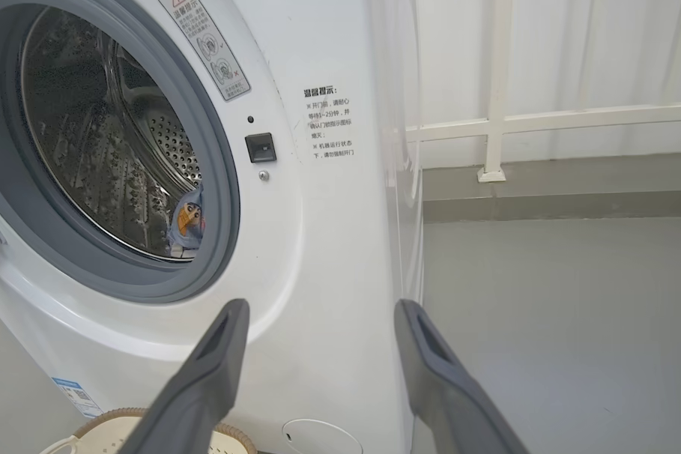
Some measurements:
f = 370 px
Q: Estimate the real-world distance between the printed notice at 328,111 and the washing machine at 121,147.
A: About 53.5 centimeters.
Q: Guess the length of the printed notice at 328,111.
A: My estimate is 4.5 centimeters.
Q: For a two-finger grasp, how wide is the printed notice at 328,111?
A: The printed notice at 328,111: about 3.0 centimeters.
